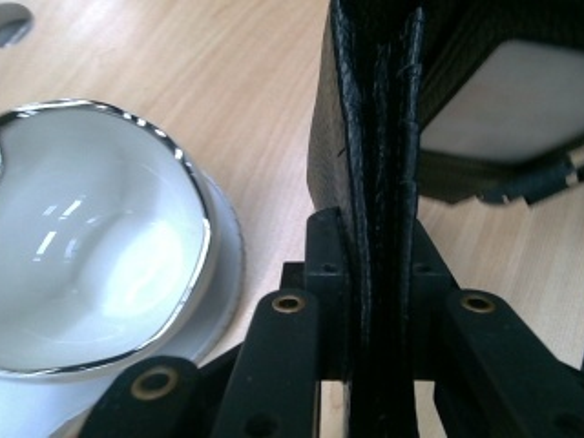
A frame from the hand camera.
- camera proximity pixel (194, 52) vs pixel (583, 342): pixel (583, 342)
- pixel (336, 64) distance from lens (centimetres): 8.1
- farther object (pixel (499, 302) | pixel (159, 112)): pixel (159, 112)
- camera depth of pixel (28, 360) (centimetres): 18.6
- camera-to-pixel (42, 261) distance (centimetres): 23.9
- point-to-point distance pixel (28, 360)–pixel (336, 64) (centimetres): 19.2
